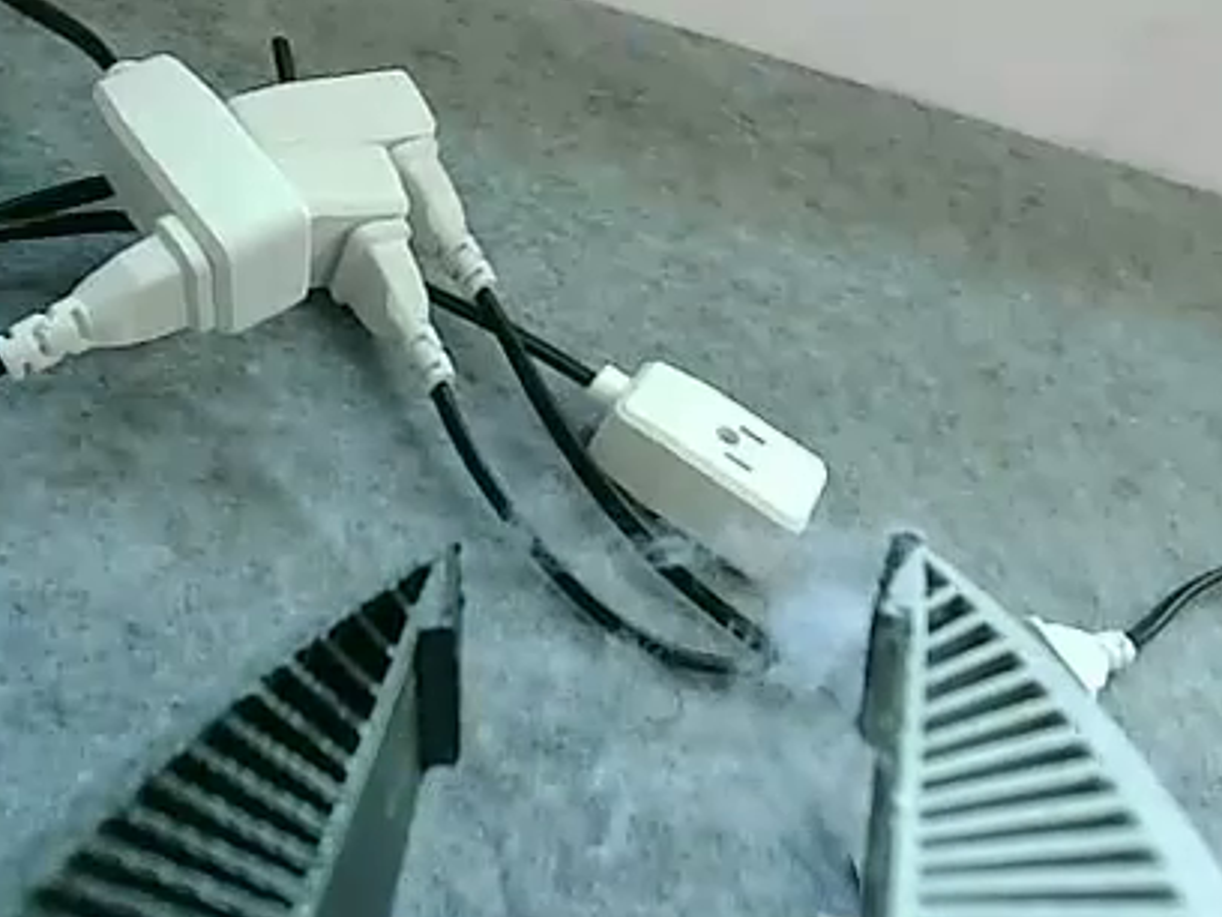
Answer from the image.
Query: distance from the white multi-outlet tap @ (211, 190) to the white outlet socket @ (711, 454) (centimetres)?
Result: ~11.6 cm
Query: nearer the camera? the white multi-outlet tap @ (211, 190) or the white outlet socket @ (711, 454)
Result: Should be the white multi-outlet tap.
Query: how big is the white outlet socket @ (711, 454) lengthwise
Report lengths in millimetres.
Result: Best guess, 55 mm.
